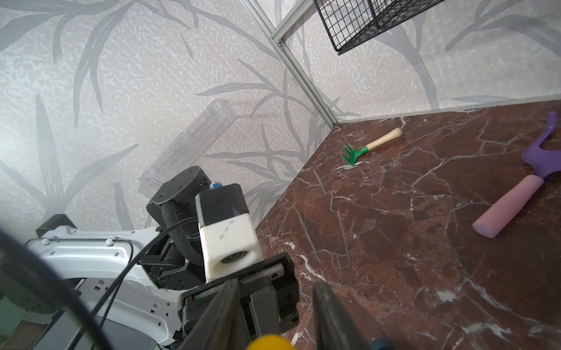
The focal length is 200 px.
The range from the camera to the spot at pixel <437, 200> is 0.36 m.
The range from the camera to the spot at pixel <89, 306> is 0.32 m.
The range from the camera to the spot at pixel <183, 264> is 0.24 m.
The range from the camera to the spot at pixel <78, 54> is 0.56 m.
